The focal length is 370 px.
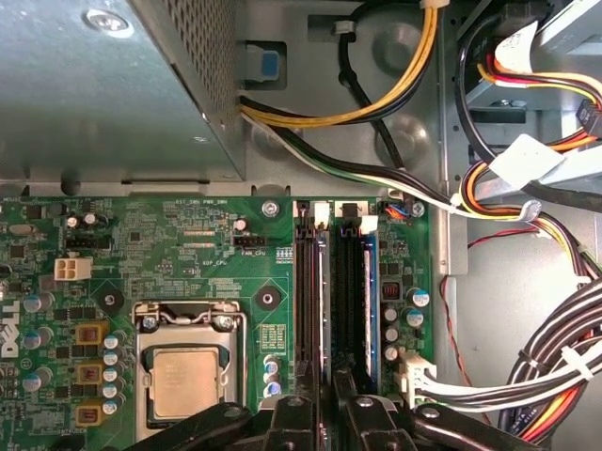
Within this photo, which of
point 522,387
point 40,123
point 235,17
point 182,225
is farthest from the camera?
point 182,225

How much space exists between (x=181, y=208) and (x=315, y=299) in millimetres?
79

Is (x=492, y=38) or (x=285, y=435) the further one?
(x=492, y=38)

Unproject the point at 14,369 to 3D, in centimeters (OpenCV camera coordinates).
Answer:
(-13.4, 6.6, 17.3)

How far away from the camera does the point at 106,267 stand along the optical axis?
178 mm

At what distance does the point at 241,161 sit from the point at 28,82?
10.2 cm

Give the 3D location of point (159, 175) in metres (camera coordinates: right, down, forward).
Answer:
(-0.066, -0.026, 0.174)

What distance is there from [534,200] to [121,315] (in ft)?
0.628

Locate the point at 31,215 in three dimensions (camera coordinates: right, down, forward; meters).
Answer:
(-0.128, -0.007, 0.177)

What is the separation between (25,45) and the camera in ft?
0.198

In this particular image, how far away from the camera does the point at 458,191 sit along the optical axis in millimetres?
193

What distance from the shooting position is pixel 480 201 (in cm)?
16.6

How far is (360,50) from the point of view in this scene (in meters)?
0.200

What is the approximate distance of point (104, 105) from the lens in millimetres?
87

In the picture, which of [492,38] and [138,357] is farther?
[138,357]

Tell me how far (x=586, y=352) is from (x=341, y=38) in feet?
0.586

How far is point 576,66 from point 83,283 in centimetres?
23.4

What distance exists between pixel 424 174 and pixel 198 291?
0.429 ft

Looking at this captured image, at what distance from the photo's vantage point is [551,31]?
12.6 centimetres

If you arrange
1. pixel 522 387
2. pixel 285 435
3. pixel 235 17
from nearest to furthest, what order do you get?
pixel 285 435
pixel 522 387
pixel 235 17

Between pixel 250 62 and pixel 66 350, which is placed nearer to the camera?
pixel 66 350

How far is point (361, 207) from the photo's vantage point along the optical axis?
16.7 centimetres

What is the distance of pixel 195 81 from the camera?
8.4 centimetres
